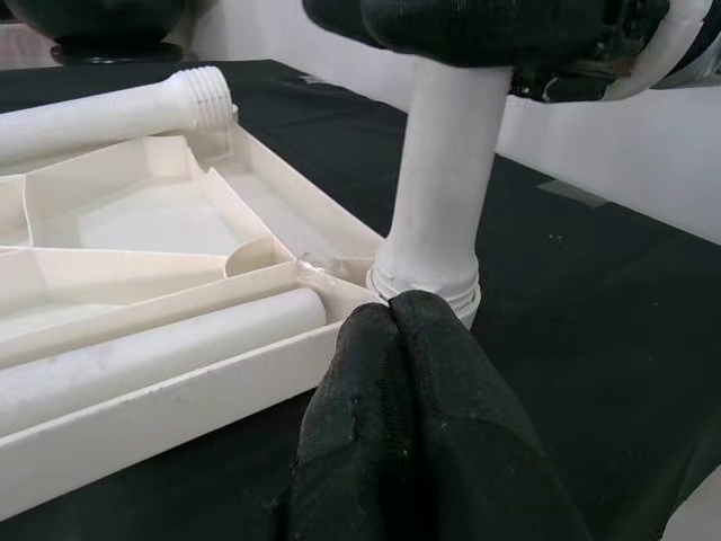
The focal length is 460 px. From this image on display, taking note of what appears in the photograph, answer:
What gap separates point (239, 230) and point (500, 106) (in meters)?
0.215

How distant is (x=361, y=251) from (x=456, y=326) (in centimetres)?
23.3

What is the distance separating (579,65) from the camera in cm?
15.6

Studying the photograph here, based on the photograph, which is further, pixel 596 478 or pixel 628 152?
pixel 628 152

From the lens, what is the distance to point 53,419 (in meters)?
0.178

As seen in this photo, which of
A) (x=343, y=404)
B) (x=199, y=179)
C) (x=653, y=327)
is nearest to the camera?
(x=343, y=404)

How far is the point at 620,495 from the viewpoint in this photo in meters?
0.206

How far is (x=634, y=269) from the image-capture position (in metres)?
0.357

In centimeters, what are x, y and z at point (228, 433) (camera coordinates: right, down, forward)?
(-6.3, 7.5, 21.1)

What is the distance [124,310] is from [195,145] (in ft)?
0.846

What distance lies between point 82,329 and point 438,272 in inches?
6.49

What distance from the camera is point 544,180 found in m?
0.483

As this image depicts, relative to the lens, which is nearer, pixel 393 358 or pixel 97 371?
pixel 393 358

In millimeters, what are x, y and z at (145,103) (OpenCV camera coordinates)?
(-184, -142, 380)

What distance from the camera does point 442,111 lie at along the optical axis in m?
0.181

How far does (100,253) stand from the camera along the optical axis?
25.3 cm

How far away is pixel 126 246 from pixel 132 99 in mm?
136

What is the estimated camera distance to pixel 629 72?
0.164m

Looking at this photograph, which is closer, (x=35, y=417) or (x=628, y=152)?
(x=35, y=417)

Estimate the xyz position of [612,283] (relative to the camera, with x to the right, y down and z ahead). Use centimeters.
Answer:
(18.6, 0.9, 33.9)

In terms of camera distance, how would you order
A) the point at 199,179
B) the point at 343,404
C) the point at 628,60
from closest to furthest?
1. the point at 343,404
2. the point at 628,60
3. the point at 199,179

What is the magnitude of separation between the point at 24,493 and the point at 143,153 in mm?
292

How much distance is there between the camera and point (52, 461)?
0.170 metres
